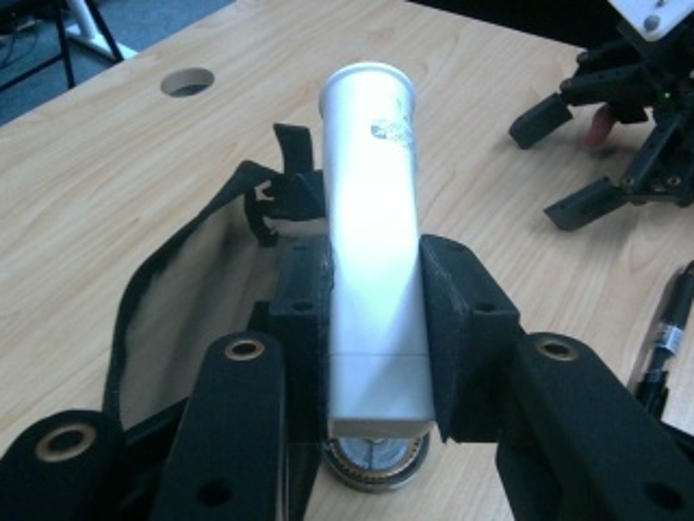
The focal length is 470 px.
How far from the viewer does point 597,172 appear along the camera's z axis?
33.9 centimetres

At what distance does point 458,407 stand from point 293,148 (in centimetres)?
19.2

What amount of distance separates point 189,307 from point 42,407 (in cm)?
8.9

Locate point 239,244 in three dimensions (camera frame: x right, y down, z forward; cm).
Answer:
(-7.0, -1.1, 30.1)

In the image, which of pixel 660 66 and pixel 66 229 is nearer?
pixel 660 66

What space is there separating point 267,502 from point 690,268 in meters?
0.306

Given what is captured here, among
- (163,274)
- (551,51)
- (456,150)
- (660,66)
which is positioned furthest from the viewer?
(551,51)

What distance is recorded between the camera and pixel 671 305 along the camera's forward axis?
0.259 m

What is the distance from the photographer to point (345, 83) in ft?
0.487

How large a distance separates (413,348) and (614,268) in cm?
24.2

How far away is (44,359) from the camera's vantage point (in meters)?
0.251

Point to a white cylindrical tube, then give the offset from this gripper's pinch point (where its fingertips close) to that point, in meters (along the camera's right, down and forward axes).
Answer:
(369, 205), offset (-0.001, -0.020, 0.002)

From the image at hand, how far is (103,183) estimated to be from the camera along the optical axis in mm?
341

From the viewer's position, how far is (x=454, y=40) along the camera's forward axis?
462mm

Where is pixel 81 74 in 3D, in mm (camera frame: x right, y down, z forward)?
(-869, -606, 1487)

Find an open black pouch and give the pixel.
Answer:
(183, 294)

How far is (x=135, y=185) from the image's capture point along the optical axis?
1.112 ft

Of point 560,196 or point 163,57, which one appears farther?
point 163,57

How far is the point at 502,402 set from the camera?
0.079 metres
